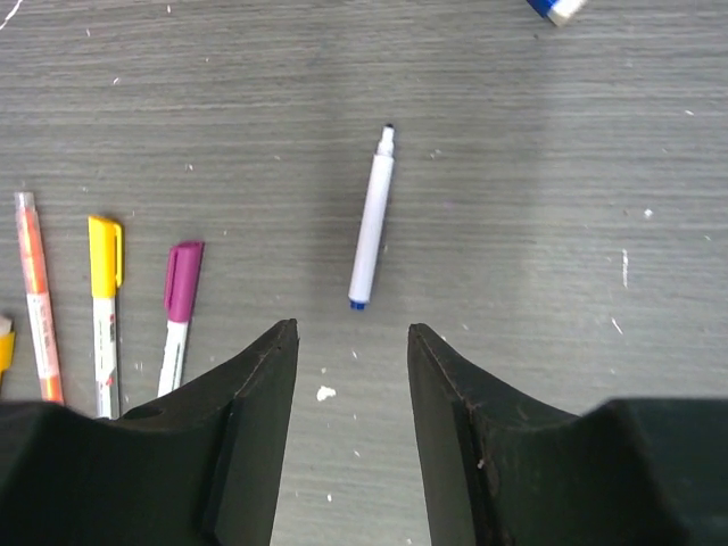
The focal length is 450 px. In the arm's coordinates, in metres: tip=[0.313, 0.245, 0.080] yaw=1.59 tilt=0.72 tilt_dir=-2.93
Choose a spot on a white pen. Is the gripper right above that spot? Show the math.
White pen: at (380, 176)
Where the gripper would land: (377, 291)
Offset right in the image ≈ 0.002 m
Offset up in the image ≈ 0.053 m
Image right, in the arm's axes = (cos(yaw), sin(yaw)) = (cos(1.59), sin(1.59)) = (-0.019, 1.000)
Image up, in the arm's axes = (-sin(yaw), cos(yaw)) = (-1.000, -0.019)
Move = offset right × image right + offset up × image up = 0.002 × (-0.019, 1.000) + 0.053 × (-1.000, -0.019) = (-0.053, 0.001) m
Goal = tip + move = (0.313, 0.245) + (-0.053, 0.001) = (0.260, 0.246) m
Length of the move = √((-0.053)² + 0.001²) = 0.053 m
Lined up (within 0.02 m)? 0.053 ≥ 0.02, so no
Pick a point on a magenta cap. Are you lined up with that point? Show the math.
Magenta cap: at (185, 256)
Where the gripper would land: (377, 291)
Offset right in the image ≈ -0.092 m
Offset up in the image ≈ 0.017 m
Image right, in the arm's axes = (cos(yaw), sin(yaw)) = (cos(1.59), sin(1.59)) = (-0.019, 1.000)
Image up, in the arm's axes = (-sin(yaw), cos(yaw)) = (-1.000, -0.019)
Move = offset right × image right + offset up × image up = -0.092 × (-0.019, 1.000) + 0.017 × (-1.000, -0.019) = (-0.015, -0.092) m
Goal = tip + move = (0.313, 0.245) + (-0.015, -0.092) = (0.298, 0.153) m
Length of the move = √((-0.015)² + (-0.092)²) = 0.093 m
Lined up (within 0.02 m)? 0.093 ≥ 0.02, so no
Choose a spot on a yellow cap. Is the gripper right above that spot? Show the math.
Yellow cap: at (105, 232)
Where the gripper would land: (377, 291)
Offset right in the image ≈ -0.134 m
Offset up in the image ≈ 0.028 m
Image right, in the arm's axes = (cos(yaw), sin(yaw)) = (cos(1.59), sin(1.59)) = (-0.019, 1.000)
Image up, in the arm's axes = (-sin(yaw), cos(yaw)) = (-1.000, -0.019)
Move = offset right × image right + offset up × image up = -0.134 × (-0.019, 1.000) + 0.028 × (-1.000, -0.019) = (-0.025, -0.135) m
Goal = tip + move = (0.313, 0.245) + (-0.025, -0.135) = (0.288, 0.110) m
Length of the move = √((-0.025)² + (-0.135)²) = 0.137 m
Lined up (within 0.02 m)? 0.137 ≥ 0.02, so no
